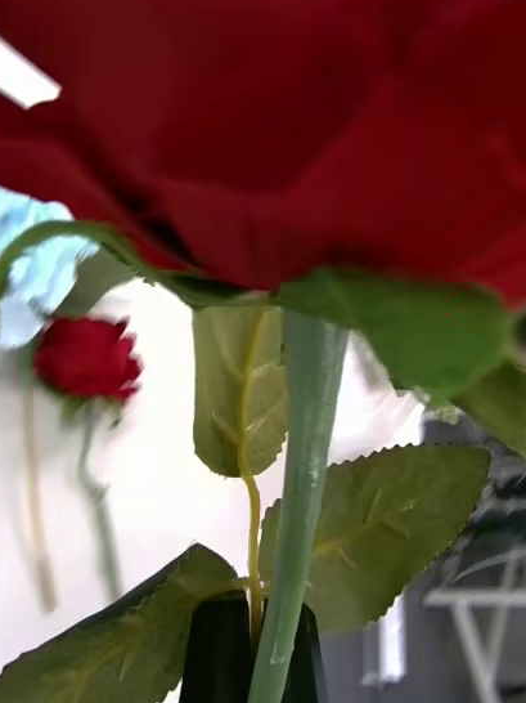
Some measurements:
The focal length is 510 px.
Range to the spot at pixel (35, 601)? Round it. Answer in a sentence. Seen from the camera, the spot at pixel (35, 601) lies at a depth of 34 cm.
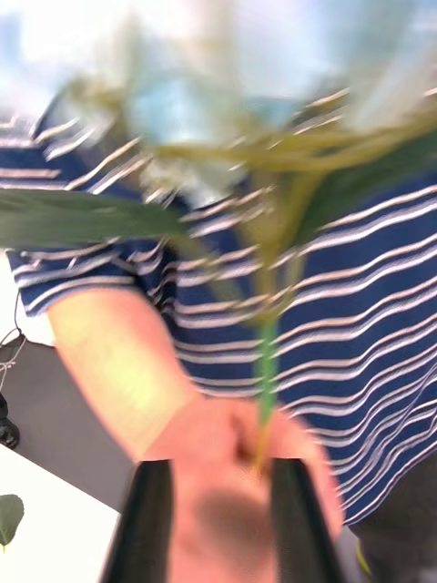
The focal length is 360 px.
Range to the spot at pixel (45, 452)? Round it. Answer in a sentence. Seen from the camera, the spot at pixel (45, 452) lies at a depth of 145 cm.
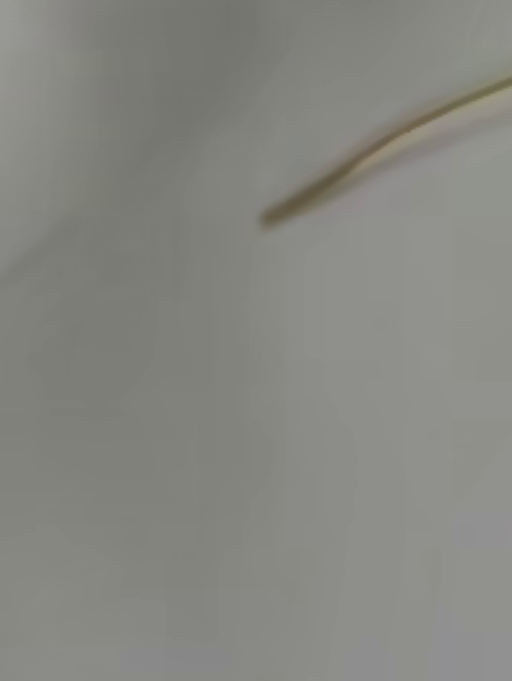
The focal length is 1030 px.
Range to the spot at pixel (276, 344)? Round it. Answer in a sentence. Seen from the camera, the spot at pixel (276, 344) lies at a depth of 35 cm.
